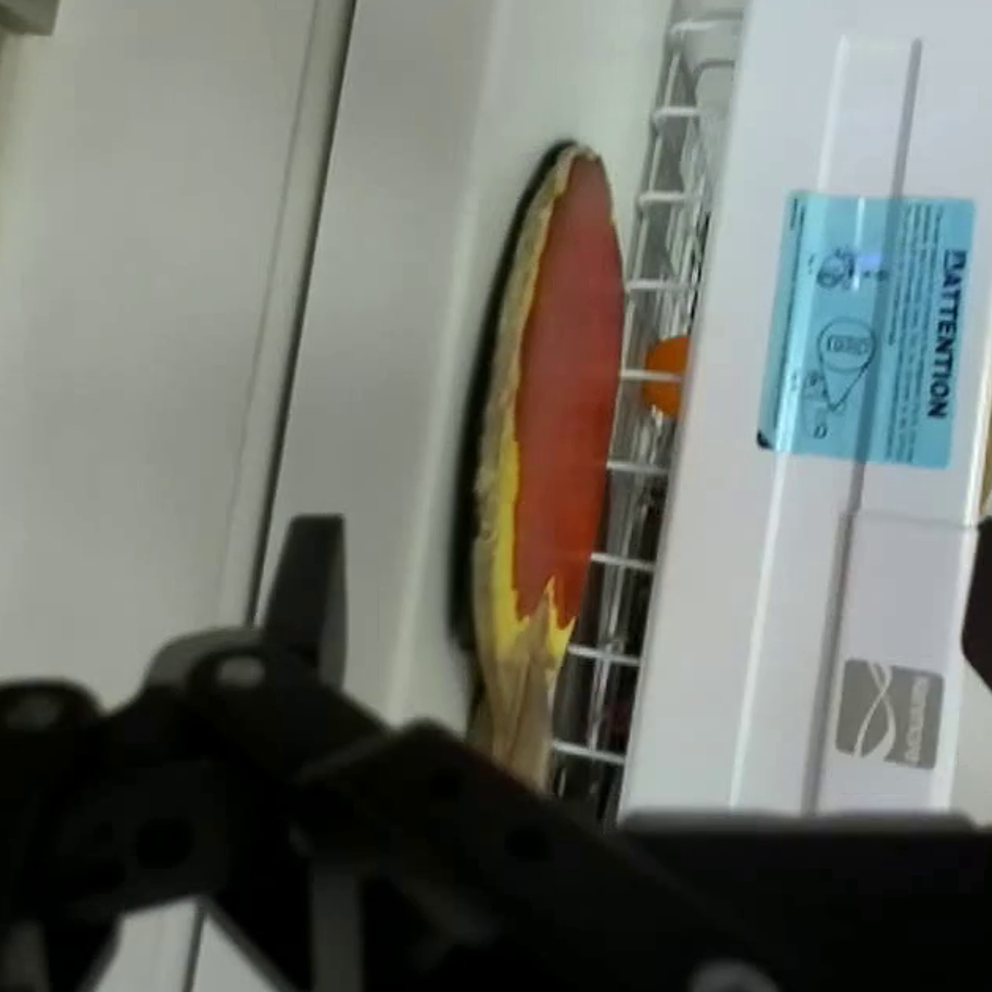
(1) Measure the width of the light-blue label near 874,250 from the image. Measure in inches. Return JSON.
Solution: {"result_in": 2.4}
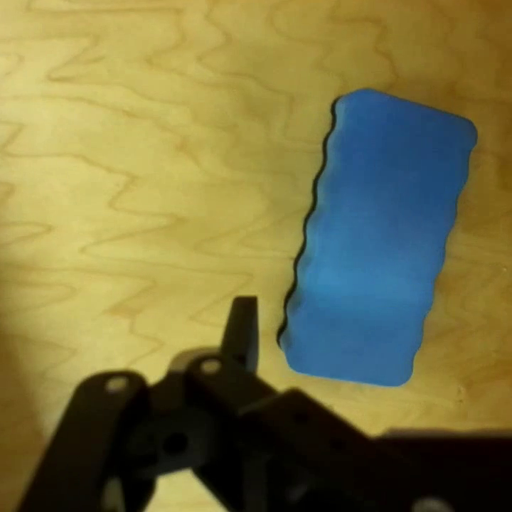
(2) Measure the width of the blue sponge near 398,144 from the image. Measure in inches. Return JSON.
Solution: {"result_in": 2.1}
